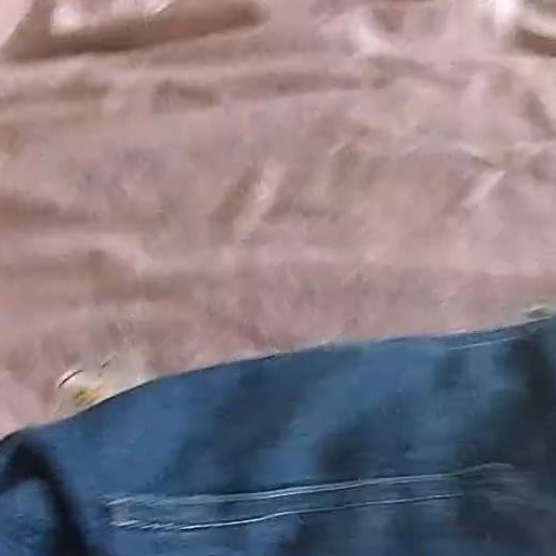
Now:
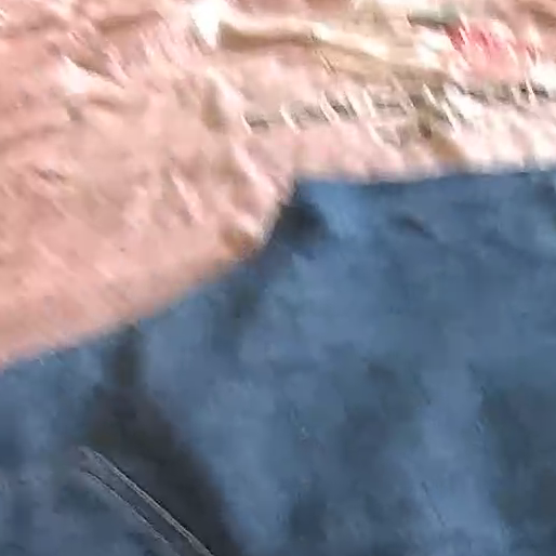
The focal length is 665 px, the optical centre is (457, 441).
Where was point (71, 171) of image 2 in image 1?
[393, 135]
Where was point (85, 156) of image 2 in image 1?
[406, 123]
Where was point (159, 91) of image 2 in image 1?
[477, 74]
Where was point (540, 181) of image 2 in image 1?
out of view
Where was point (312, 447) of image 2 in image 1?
out of view
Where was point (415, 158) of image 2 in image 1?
out of view
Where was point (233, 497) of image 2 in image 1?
out of view
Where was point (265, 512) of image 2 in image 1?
out of view
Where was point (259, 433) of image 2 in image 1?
out of view
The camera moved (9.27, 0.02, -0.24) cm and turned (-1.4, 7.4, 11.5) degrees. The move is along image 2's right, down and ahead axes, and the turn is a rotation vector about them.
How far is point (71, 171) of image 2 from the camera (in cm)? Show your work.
Match in image 1: (393, 135)
Lens distortion: too large to triangulate
Depth by eye ≈ 25.8 cm
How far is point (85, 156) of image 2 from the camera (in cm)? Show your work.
Match in image 1: (406, 123)
Lens distortion: too large to triangulate
Depth by eye ≈ 26.5 cm
